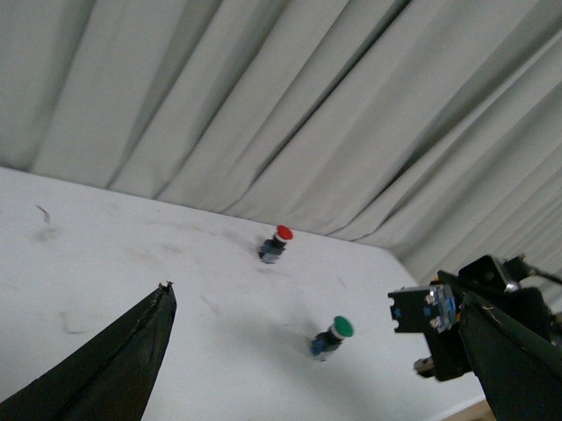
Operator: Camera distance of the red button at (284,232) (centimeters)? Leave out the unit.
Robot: 67.6
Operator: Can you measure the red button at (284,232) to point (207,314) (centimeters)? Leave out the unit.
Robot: 23.1
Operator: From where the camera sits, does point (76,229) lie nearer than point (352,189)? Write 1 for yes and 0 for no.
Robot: 1
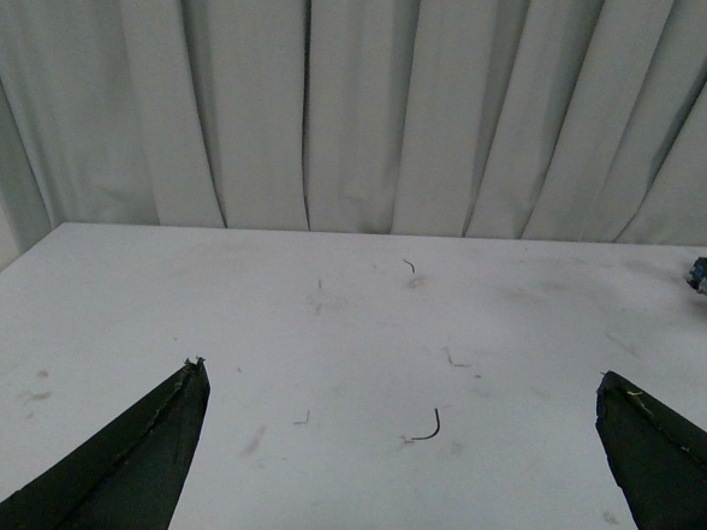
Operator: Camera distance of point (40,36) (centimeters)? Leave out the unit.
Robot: 54.4
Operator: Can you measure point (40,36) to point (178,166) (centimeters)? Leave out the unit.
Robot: 20.3
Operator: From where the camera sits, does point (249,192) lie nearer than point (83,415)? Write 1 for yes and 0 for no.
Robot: 0
